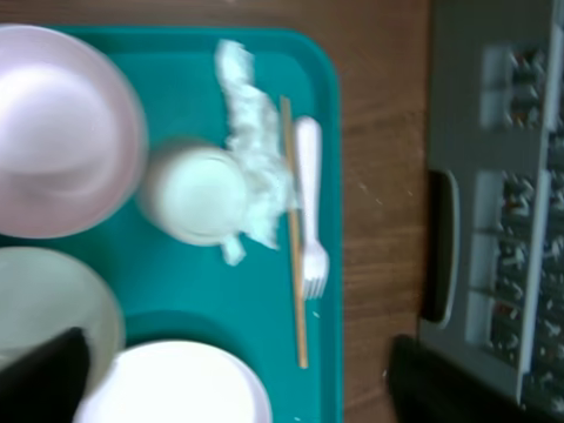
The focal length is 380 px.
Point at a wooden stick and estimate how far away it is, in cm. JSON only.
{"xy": [289, 134], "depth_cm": 30.7}
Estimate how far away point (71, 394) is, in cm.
8.3
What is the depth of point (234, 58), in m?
0.28
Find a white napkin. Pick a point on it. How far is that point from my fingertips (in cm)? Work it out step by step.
Where the fingertips would meet: pixel (236, 347), depth ≈ 9.5 cm
White napkin: pixel (253, 141), depth ≈ 28.2 cm
Ahead = object depth - fingertip depth = 28.2 - 9.5 = 18.7 cm
Right of the fingertips ≈ 1.0 cm
Down from the fingertips ≈ -8.6 cm
Straight-line distance = √(ahead² + right² + down²) = √(18.7² + 1.0² + (-8.6)²) = 20.6 cm
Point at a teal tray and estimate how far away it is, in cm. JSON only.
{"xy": [193, 299], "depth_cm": 31.2}
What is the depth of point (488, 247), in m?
0.32
